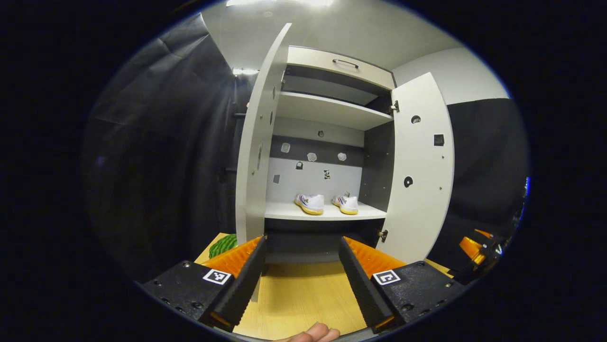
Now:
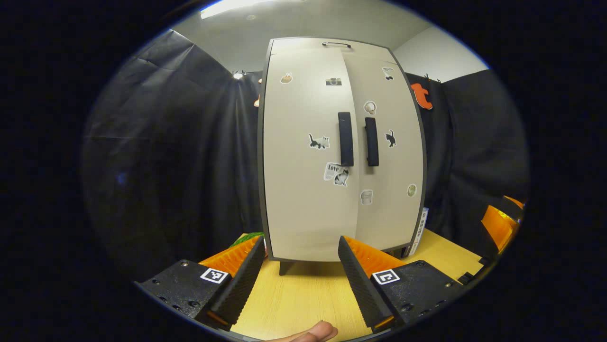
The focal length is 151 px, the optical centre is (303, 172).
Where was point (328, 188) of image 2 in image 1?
hidden
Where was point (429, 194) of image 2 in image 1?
hidden
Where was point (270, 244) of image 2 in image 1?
hidden
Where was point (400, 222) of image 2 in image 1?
hidden
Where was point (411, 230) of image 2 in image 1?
hidden
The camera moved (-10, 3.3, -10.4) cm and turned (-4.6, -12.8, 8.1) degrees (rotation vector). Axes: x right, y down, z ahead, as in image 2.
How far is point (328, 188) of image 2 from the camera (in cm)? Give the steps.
Match in image 1: hidden, so can't triangulate
Depth ≈ 35.6 cm
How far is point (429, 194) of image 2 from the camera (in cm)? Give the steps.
Match in image 1: hidden, so can't triangulate
Depth ≈ 95.1 cm
